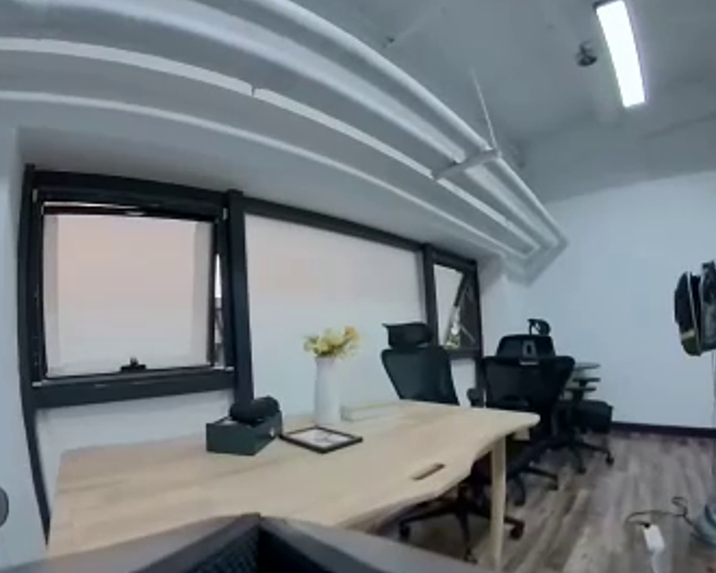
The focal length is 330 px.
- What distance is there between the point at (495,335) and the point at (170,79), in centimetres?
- I get 328.6 centimetres.
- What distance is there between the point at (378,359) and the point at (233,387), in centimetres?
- I get 109.7 centimetres.
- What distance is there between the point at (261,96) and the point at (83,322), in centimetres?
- I get 117.7 centimetres.
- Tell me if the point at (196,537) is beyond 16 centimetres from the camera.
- no
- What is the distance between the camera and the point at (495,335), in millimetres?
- That's 3299 millimetres.
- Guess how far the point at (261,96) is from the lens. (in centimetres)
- 123.0 centimetres, roughly.
